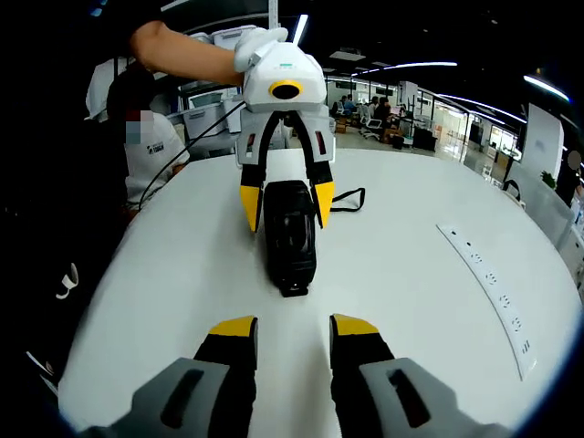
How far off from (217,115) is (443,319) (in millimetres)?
1434

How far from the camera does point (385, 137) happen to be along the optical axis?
3629mm

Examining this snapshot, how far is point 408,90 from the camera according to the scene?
3828 millimetres

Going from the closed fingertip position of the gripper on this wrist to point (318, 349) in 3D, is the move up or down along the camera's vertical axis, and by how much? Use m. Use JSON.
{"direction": "down", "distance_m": 0.037}

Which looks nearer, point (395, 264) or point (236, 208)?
point (395, 264)

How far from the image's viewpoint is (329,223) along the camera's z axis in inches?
10.38

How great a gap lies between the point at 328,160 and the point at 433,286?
7.07 inches

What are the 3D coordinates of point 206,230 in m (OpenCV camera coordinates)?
(-0.128, 0.008, 0.258)

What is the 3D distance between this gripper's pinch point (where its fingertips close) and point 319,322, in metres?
0.036

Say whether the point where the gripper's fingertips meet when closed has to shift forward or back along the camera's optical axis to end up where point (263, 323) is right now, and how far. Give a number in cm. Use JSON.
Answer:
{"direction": "forward", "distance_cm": 2.4}

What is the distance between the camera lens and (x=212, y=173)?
445 millimetres

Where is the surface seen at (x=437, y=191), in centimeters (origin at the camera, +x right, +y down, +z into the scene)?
(33.1, -7.9, 35.5)

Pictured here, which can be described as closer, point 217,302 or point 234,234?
point 217,302

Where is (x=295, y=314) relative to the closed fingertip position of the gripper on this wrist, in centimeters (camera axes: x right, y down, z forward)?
(-0.4, 1.7, 3.1)

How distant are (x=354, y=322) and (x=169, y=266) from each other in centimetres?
21.7

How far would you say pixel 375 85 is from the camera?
4.374 meters

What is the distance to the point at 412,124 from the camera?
3.598 metres

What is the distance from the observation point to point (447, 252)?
0.667 ft

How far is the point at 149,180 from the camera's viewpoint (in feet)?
2.174

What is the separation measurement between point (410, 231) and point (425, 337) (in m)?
0.160

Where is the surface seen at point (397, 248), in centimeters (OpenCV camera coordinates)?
(12.8, 3.0, 21.8)

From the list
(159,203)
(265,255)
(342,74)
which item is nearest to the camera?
(265,255)

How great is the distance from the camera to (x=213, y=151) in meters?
1.068

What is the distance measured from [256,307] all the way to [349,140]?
429.4 cm

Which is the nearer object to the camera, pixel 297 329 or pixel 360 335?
pixel 360 335

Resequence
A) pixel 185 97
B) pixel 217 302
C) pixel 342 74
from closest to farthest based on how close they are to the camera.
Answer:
1. pixel 217 302
2. pixel 185 97
3. pixel 342 74

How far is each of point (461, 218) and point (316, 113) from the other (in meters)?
0.326
